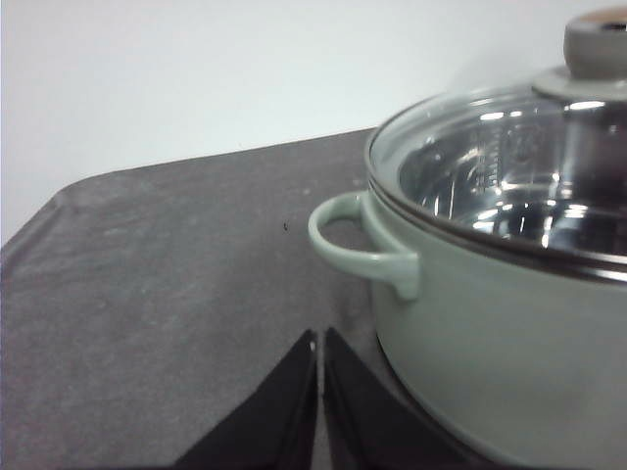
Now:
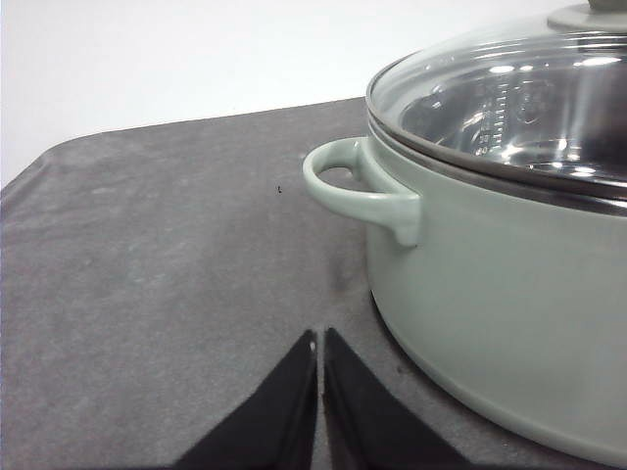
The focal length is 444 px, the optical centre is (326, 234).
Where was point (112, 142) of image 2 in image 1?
[122, 181]
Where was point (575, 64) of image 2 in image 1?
[564, 108]
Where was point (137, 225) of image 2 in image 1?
[149, 266]
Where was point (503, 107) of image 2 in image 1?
[496, 150]
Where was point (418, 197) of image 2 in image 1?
[416, 256]
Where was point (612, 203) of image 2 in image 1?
[591, 271]
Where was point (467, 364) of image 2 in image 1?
[470, 411]
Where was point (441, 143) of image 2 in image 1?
[436, 189]
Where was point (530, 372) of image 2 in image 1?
[528, 420]
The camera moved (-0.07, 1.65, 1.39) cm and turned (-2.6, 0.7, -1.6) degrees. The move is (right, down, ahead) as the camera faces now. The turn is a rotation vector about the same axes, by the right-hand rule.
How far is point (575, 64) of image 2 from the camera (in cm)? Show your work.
Same point in image 1: (564, 108)
Lens distortion: small
Corrected for the turn = (564, 108) rotated by (2.6, -0.7, 1.6) degrees = (564, 94)
Shift in y = 94 - 64 = 30 px
Pixels from centre = 94 - 234 = -140 px
Depth = (focal length × move down - pixels from centre × move ahead) / shift = (444 × 1.65 - (-140) × 1.39) / 30 = (732.6 - (-194.6)) / 30 = 927.2 / 30 = 30.9 cm
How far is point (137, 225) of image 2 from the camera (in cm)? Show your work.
Same point in image 1: (149, 266)
Lens distortion: small
Corrected for the turn = (149, 266) rotated by (2.6, -0.7, 1.6) degrees = (142, 241)
Shift in y = 241 - 225 = 16 px
Pixels from centre = 241 - 234 = 7 px
Depth = (focal length × move down - pixels from centre × move ahead) / shift = (444 × 1.65 - 7 × 1.39) / 16 = (732.6 - 9.73) / 16 = 722.87 / 16 = 45.2 cm
